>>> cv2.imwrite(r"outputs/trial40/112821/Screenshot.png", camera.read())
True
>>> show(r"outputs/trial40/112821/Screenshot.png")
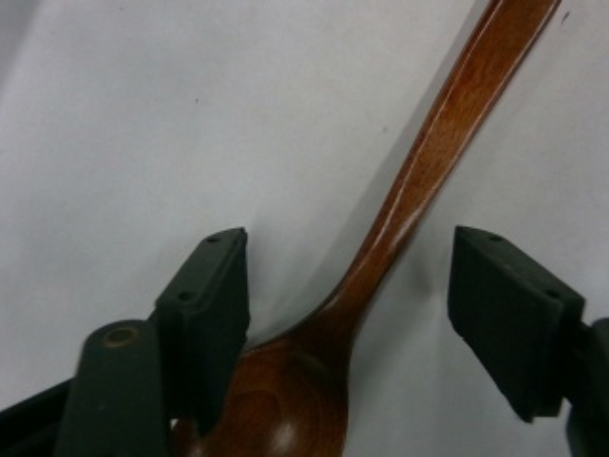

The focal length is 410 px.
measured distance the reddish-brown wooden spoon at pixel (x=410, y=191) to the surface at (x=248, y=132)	5cm
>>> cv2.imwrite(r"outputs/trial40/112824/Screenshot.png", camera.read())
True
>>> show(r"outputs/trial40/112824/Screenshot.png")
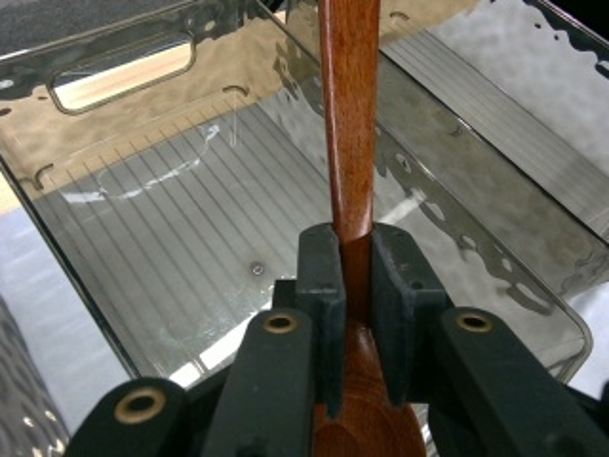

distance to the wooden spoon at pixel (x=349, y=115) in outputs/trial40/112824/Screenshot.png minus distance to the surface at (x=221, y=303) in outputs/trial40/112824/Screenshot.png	-14cm
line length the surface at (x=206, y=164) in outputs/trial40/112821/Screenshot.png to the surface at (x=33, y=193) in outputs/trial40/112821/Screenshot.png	5cm
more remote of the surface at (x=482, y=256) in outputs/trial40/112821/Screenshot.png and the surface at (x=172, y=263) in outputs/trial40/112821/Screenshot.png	the surface at (x=172, y=263) in outputs/trial40/112821/Screenshot.png
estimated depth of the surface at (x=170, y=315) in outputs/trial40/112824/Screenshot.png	22cm
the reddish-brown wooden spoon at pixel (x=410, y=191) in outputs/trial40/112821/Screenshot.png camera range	11cm
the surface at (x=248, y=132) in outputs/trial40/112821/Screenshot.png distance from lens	11cm
